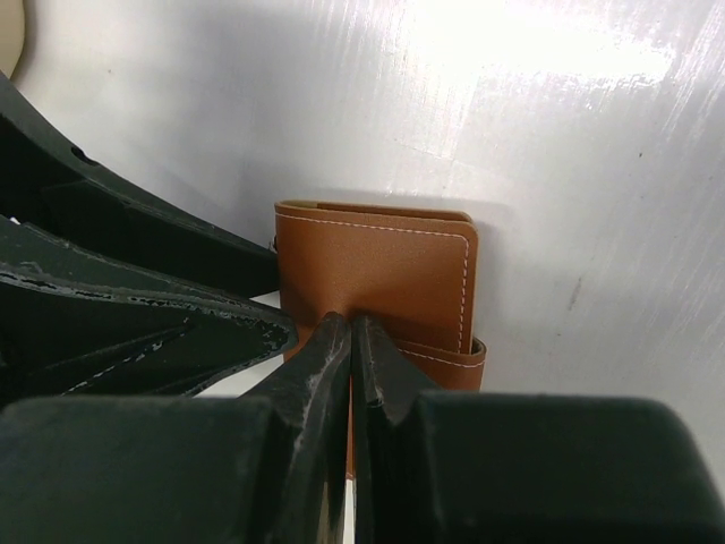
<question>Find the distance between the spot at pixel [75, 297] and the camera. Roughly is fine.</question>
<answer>about 11 centimeters</answer>
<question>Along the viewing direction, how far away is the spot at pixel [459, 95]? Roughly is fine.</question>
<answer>about 14 centimeters</answer>
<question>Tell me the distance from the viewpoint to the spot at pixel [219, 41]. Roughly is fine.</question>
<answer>about 17 centimeters</answer>
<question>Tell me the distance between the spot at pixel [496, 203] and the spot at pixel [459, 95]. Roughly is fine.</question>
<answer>about 4 centimeters</answer>
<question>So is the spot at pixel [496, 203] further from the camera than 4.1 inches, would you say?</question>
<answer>yes</answer>
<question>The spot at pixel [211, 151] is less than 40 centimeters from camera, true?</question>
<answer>yes</answer>
